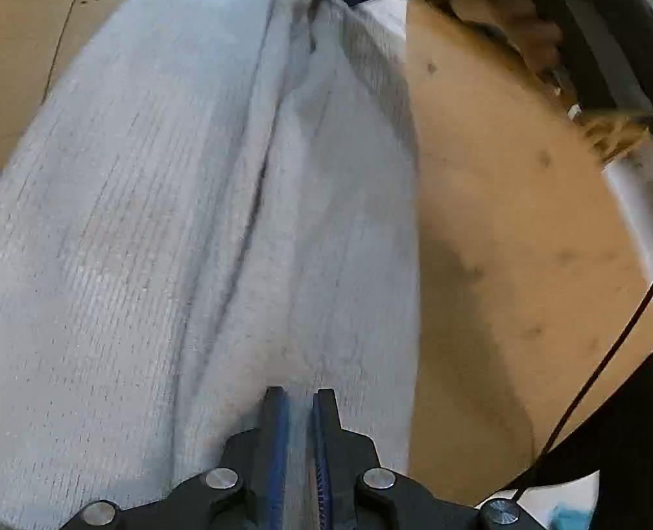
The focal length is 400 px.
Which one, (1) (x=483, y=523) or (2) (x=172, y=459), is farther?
(2) (x=172, y=459)

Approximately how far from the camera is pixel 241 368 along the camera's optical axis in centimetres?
11.1

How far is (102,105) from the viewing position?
122 mm

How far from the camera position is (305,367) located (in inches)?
4.94

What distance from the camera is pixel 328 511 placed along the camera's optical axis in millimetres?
71

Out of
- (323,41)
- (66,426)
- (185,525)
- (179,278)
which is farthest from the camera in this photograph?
(323,41)

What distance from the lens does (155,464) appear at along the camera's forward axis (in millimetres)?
91

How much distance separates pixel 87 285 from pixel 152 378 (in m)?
0.033

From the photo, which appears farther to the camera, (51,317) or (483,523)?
(51,317)

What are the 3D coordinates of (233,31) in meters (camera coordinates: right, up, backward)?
(-0.042, 0.112, -0.163)

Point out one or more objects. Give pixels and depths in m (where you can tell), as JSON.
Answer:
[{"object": "cable", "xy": [637, 315]}, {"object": "white knit garment", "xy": [152, 219], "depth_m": 0.117}]

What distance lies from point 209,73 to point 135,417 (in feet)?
0.439

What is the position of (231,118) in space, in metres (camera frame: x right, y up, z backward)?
(-0.036, 0.057, -0.145)

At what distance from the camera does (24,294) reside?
0.297 feet

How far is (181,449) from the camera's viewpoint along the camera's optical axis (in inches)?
3.72

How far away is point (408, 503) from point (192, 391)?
0.066 meters

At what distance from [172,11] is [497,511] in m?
0.220

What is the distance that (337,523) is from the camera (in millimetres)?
67
